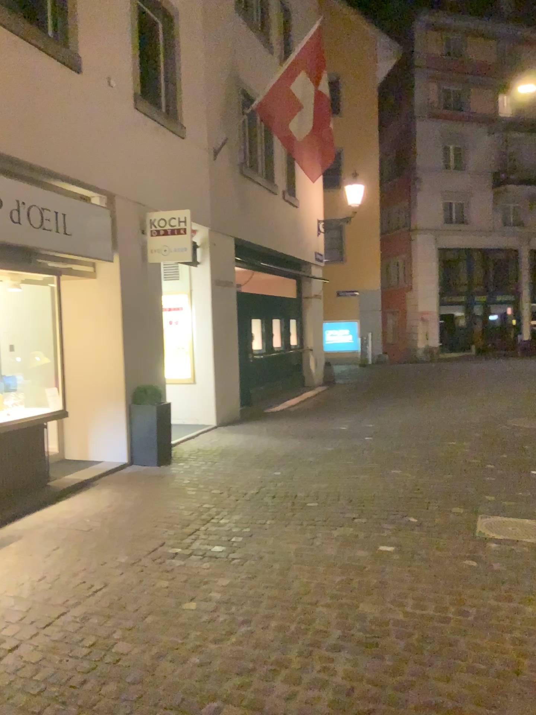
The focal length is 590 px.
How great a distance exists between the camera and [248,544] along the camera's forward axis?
4.24 metres

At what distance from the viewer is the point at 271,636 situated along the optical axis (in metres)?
2.97

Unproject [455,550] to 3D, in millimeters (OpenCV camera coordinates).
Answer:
(1239, 1320, 3904)

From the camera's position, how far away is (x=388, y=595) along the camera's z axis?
131 inches

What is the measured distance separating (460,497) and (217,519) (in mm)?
2038

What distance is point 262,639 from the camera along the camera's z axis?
2.95m

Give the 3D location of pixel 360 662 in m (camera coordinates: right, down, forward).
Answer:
(0.43, 1.43, 2.71)

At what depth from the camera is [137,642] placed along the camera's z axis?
3021mm

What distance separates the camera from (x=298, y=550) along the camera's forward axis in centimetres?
407

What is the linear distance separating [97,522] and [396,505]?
2.45 metres

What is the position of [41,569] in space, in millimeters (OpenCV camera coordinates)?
(-1505, 1472, 3967)

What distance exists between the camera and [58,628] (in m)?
3.21

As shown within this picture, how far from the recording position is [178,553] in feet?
13.6

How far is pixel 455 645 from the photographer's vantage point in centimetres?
279
